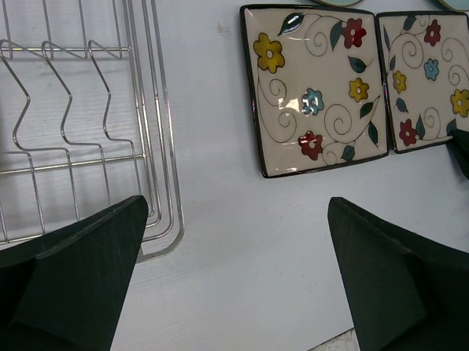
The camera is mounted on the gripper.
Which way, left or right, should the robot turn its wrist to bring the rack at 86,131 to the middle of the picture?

left

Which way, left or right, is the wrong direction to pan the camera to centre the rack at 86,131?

right

